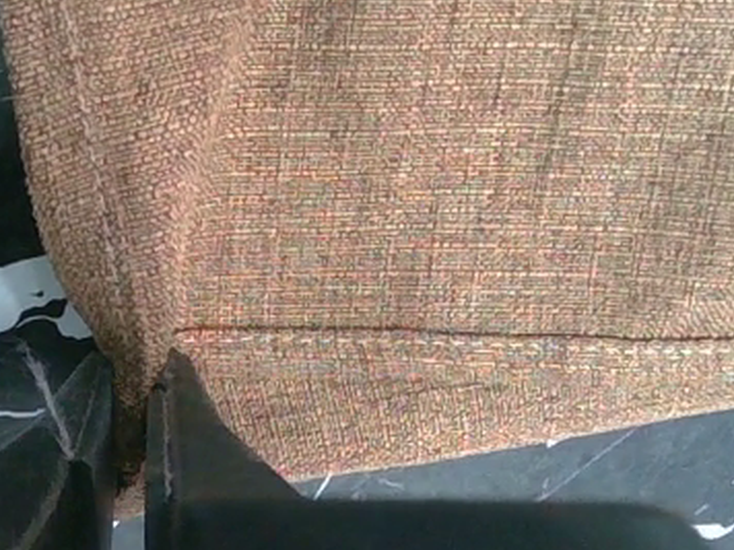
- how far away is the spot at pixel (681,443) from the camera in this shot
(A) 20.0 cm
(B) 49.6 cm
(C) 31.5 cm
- (A) 20.0 cm
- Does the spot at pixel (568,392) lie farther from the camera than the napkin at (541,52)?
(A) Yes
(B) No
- (A) Yes
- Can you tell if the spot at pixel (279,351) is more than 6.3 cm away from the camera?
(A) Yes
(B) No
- (A) Yes
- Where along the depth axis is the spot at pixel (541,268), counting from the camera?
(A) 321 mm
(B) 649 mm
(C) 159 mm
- (C) 159 mm
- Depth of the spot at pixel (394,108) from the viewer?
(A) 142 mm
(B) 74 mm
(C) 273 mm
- (A) 142 mm
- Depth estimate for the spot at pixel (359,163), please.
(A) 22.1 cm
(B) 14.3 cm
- (B) 14.3 cm
